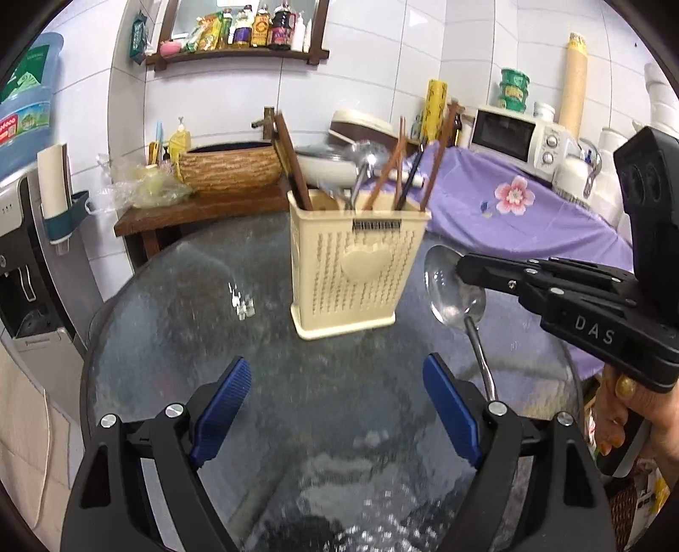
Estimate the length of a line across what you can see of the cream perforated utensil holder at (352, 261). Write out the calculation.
Actual size: about 16.6 cm
Edges: (359, 196), (362, 329)
Apparent size = sqrt((362 - 359)^2 + (329 - 196)^2) = 133 px
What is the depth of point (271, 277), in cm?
41.0
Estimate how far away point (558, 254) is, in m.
0.595
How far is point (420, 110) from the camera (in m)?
1.181
